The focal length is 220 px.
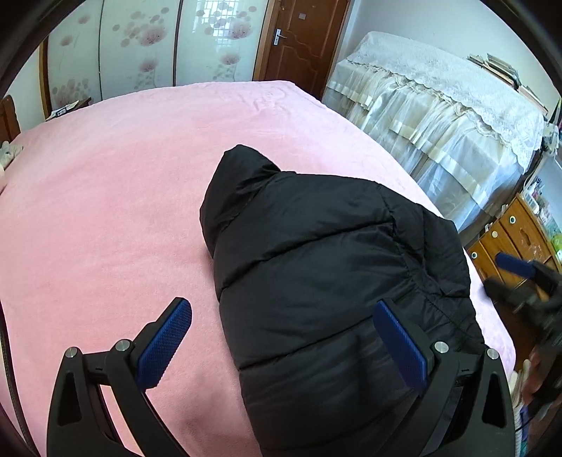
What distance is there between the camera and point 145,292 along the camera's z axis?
0.21 m

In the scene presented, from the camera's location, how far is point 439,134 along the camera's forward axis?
699mm

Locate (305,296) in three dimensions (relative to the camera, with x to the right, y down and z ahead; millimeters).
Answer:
(19, 43, 158)

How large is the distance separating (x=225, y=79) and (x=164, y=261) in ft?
5.96

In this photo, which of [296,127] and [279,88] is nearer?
[296,127]

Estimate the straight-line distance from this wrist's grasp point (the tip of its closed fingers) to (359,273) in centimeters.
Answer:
7.5

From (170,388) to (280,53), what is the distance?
2.76 metres

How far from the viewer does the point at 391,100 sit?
2.946ft

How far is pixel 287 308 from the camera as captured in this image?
156 mm

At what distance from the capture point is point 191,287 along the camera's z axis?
23.1 cm

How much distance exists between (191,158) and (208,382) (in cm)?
39.0

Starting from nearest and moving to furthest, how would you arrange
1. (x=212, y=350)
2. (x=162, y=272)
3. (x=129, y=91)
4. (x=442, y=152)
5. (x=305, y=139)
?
(x=212, y=350) < (x=162, y=272) < (x=305, y=139) < (x=442, y=152) < (x=129, y=91)

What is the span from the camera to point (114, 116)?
1.777 ft

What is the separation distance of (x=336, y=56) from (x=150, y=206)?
2.84 meters

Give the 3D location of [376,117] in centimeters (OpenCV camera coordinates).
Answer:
(54.8, -69.0, 100.5)

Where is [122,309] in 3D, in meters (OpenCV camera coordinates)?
(-0.182, 0.082, 0.192)

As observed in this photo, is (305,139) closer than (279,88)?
Yes

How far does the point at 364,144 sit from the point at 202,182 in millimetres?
470

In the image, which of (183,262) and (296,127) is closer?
(183,262)

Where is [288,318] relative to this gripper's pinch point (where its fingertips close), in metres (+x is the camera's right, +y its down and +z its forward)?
(0.007, 0.024, 0.023)

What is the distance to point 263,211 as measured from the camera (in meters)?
0.19

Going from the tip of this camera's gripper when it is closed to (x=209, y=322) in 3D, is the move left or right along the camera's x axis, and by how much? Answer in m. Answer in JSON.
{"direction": "left", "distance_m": 0.074}

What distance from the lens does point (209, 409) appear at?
15.3cm

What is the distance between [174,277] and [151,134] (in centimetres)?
44.1

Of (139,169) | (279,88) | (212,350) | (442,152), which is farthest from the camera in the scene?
(279,88)

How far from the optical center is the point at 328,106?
4.757 feet

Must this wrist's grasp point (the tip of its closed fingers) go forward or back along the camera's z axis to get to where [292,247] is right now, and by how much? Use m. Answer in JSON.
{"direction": "forward", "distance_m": 0.044}
